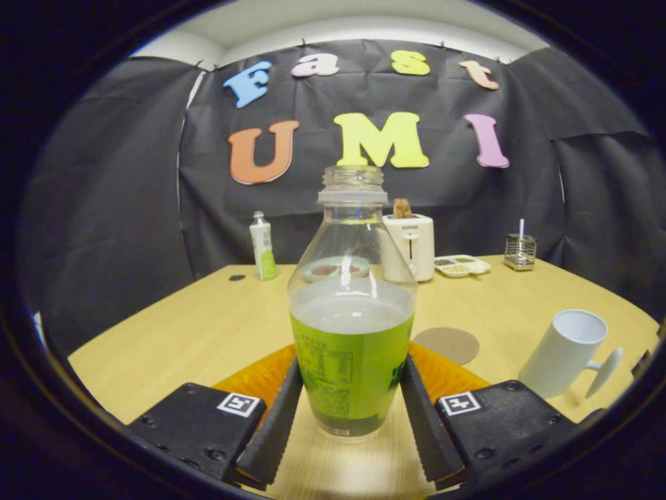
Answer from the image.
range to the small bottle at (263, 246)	61 centimetres.
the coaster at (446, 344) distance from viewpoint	26 centimetres.
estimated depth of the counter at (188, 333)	31 centimetres.
